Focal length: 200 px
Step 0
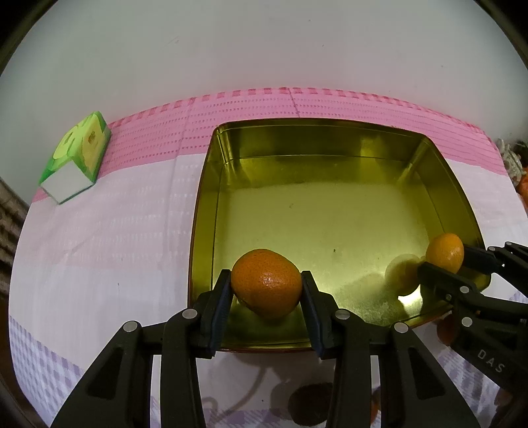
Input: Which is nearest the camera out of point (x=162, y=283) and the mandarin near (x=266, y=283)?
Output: The mandarin near (x=266, y=283).
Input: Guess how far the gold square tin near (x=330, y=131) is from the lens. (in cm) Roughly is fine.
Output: 17cm.
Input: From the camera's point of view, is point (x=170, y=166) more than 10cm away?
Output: Yes.
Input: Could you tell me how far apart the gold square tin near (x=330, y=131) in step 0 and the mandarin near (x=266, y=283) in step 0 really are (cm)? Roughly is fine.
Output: 15cm.
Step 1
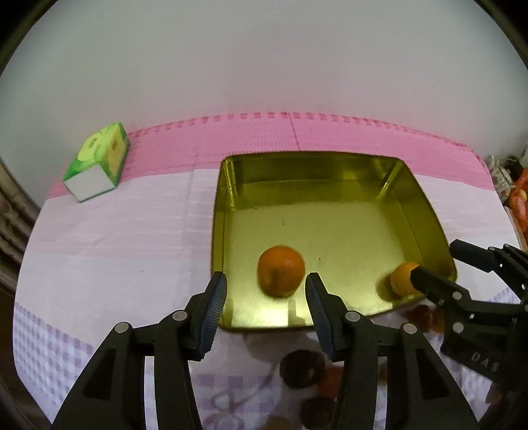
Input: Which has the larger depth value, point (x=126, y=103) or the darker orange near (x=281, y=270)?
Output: Point (x=126, y=103).
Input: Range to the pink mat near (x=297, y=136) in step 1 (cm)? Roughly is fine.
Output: 31cm.
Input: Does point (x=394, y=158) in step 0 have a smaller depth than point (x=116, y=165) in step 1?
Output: Yes.
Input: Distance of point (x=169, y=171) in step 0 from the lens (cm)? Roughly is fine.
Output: 20cm.
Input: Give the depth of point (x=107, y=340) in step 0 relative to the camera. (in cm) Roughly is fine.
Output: 12cm.
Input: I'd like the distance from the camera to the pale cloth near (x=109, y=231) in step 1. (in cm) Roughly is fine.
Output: 21cm.
